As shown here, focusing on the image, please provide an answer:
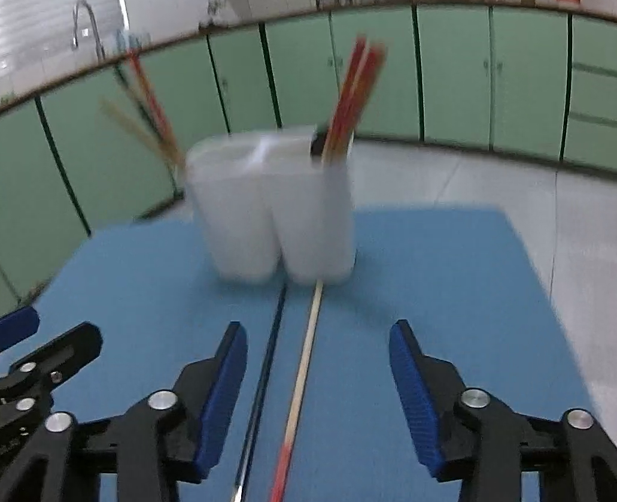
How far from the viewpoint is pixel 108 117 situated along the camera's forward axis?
1290 millimetres

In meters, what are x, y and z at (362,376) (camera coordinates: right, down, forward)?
(0.038, 0.089, 0.249)

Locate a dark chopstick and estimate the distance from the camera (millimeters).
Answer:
(258, 414), 233 millimeters

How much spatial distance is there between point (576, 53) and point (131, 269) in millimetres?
1710

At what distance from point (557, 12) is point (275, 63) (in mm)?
1565

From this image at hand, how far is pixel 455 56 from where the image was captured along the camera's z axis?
140.9 centimetres

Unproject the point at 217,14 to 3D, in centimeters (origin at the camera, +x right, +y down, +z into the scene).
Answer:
(-64.0, -161.5, 210.1)

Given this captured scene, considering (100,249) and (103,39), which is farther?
(103,39)

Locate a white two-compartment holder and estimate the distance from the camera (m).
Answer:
(276, 216), 0.305 m

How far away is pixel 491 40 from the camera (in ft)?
4.16

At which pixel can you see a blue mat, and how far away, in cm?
(468, 306), 28.2 cm

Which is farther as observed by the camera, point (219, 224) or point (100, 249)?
point (100, 249)

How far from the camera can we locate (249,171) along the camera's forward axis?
276 millimetres

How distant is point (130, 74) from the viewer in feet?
4.34

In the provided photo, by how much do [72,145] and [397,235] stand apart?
1373 millimetres

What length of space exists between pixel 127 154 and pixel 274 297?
139.9 cm

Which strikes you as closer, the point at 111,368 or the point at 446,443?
the point at 446,443

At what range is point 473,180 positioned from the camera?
4.801 ft

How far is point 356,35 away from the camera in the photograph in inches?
63.35

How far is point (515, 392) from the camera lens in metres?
0.21
